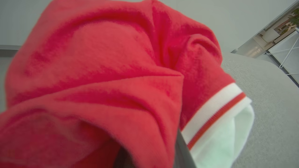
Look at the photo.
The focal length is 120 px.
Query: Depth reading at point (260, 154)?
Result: Roughly 6 in.
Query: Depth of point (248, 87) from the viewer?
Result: Roughly 9 in.
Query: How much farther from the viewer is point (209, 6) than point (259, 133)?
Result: That's about 12 in.
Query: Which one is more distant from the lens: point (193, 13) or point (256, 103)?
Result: Probably point (193, 13).
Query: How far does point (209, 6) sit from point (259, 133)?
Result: approx 20 in
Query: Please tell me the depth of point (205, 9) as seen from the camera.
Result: Looks like 19 in.
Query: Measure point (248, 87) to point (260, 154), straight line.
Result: That's roughly 6 in.
